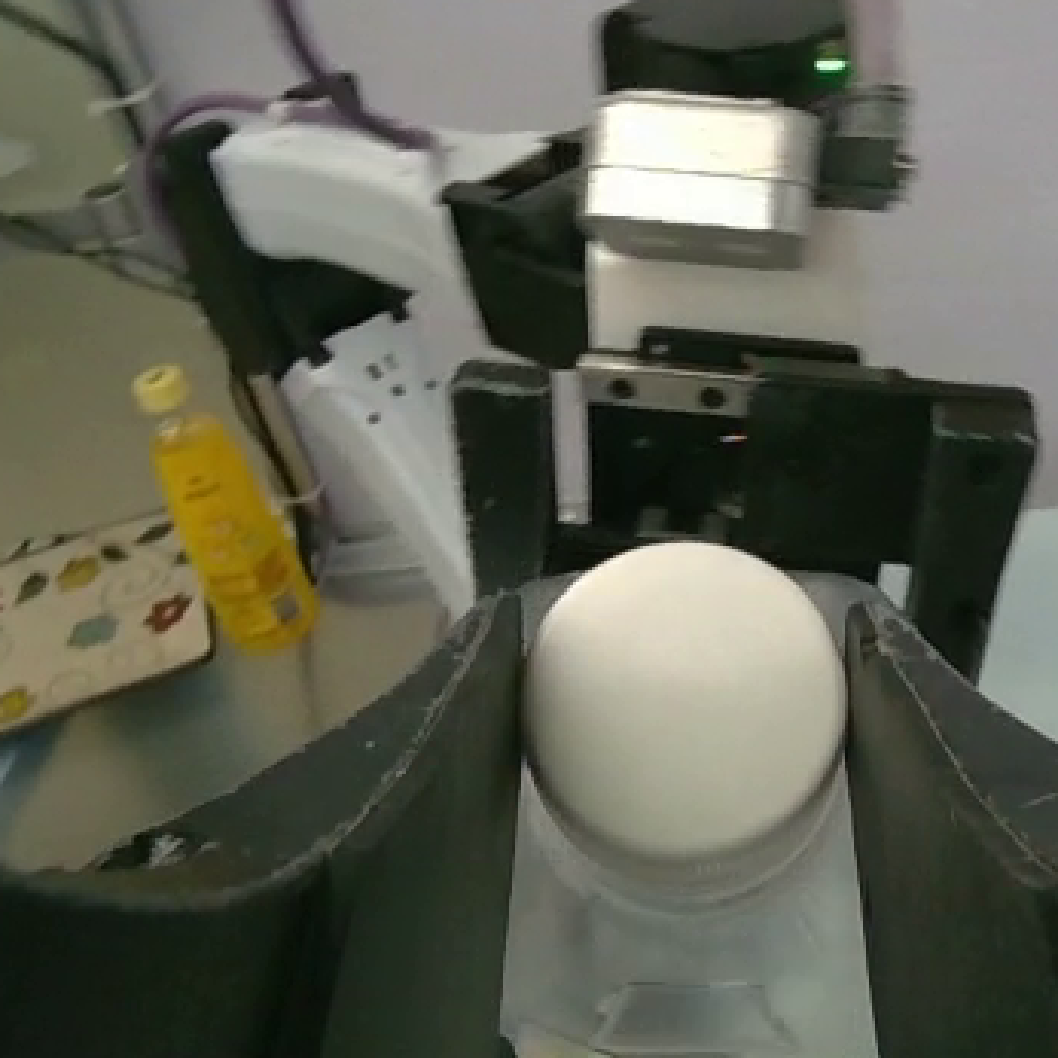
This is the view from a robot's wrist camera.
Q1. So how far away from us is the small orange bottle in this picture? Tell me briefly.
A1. Around 84.4 cm.

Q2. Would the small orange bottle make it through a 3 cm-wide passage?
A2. No.

